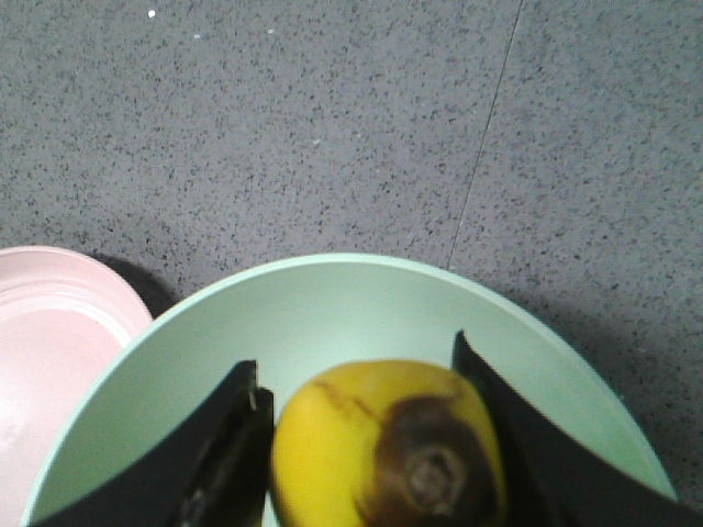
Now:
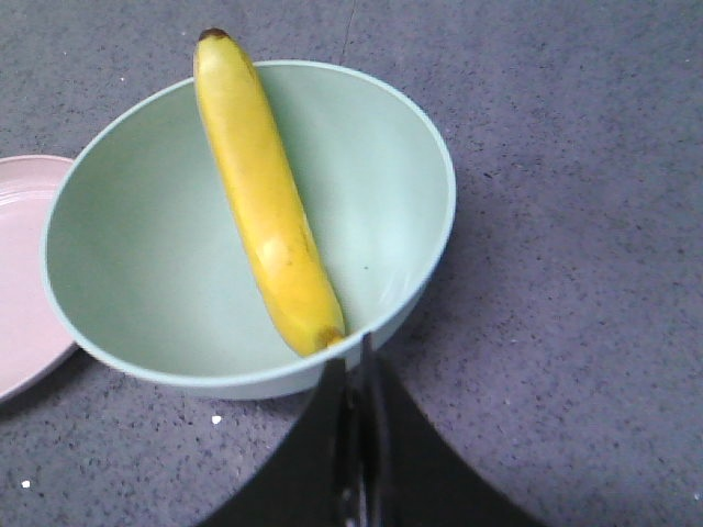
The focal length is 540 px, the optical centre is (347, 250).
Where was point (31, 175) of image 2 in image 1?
[62, 268]
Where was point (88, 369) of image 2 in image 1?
out of view
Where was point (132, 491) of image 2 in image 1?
out of view
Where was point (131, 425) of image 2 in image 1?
out of view
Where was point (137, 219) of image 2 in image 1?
hidden
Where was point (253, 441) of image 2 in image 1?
out of view
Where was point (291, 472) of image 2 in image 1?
on the gripper
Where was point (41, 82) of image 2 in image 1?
[86, 89]
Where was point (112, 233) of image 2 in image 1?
hidden
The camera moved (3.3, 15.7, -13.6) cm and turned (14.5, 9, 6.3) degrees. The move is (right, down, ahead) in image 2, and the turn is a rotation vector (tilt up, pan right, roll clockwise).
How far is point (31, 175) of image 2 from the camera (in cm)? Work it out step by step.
Same point in image 1: (62, 268)
Lens distortion: small
With the camera's turn undone = (62, 268) rotated by (-14.5, -9, -6.3) degrees = (-64, 461)
Shift in y = 461 - 175 = 286 px
Pixels from centre = 461 - 250 = 211 px
Depth = (focal length × move down - pixels from centre × move ahead) / shift = (540 × 15.7 - 211 × (-13.6)) / 286 = (8478 - (-2869.6)) / 286 = 11347.6 / 286 = 39.7 cm
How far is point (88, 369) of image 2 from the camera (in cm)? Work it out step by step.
Same point in image 1: out of view, so can't triangulate
Depth by eye ≈ 32.2 cm
